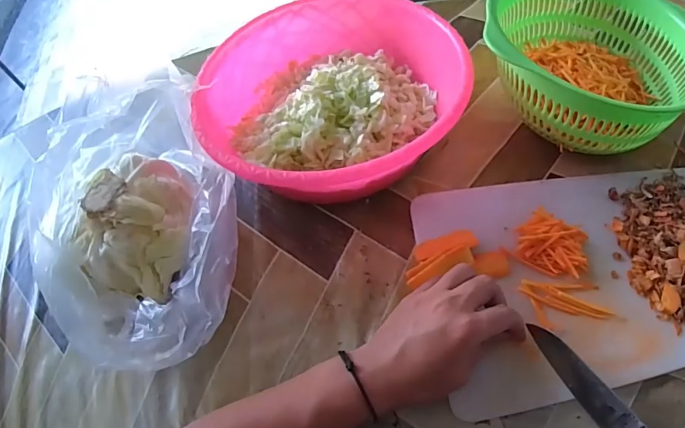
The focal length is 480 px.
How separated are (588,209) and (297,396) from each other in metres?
0.30

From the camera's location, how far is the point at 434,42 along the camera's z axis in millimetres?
437

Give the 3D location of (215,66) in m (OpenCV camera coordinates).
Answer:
(-0.130, -0.142, 0.438)

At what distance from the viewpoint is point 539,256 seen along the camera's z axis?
0.37m

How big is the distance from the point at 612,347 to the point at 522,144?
22.3cm

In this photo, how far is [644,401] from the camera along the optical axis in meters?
0.30

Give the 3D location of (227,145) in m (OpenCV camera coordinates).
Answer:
(-0.106, -0.062, 0.422)

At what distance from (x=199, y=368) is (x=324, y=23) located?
14.21 inches

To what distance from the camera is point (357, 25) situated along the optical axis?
1.618 feet

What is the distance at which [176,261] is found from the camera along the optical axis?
381 millimetres

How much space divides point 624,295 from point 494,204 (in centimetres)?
14.1

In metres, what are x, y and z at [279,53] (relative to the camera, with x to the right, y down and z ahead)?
(-0.076, -0.174, 0.500)

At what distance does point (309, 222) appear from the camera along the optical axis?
430mm

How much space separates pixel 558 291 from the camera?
351 mm

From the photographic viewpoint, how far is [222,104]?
1.470 ft

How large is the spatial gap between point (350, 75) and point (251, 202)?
0.15 metres

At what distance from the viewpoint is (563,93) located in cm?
35.2
